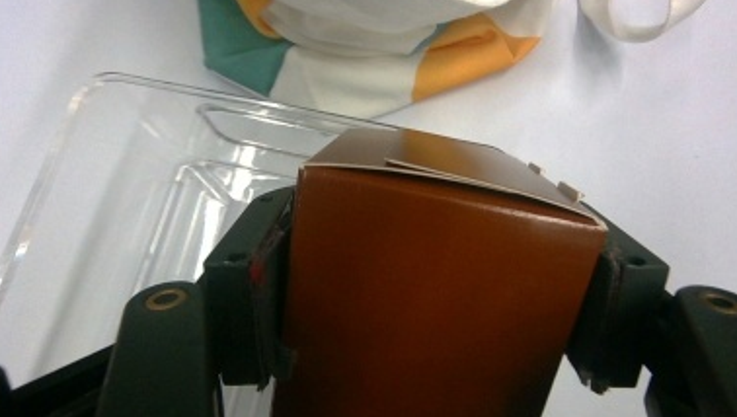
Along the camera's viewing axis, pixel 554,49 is 24.1 centimetres out.
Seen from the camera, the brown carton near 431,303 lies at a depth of 7.7 centimetres.
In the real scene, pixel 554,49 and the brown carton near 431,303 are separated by 22.0 centimetres, point to point.
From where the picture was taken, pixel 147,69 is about 24.3 centimetres away.
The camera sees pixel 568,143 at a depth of 22.7 centimetres.
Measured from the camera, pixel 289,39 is 20.6 centimetres away.
